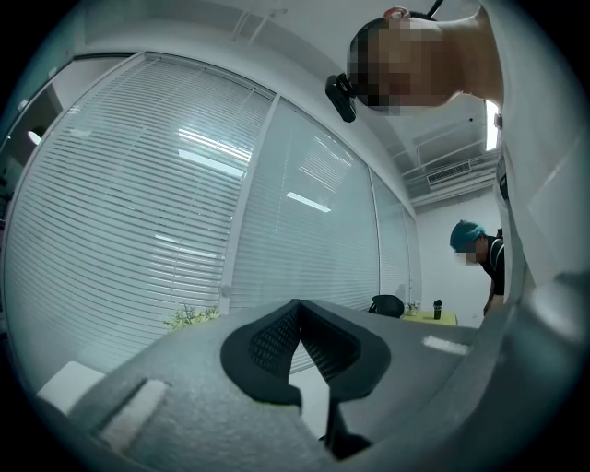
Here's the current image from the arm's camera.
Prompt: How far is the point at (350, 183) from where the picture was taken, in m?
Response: 1.012 m

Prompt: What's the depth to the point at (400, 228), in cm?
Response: 161.0 cm

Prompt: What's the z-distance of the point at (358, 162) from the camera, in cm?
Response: 120.8 cm

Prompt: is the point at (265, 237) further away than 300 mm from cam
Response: yes

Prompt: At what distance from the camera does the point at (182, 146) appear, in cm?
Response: 39.7 cm

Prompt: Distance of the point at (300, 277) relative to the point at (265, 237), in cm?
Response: 23.2 cm

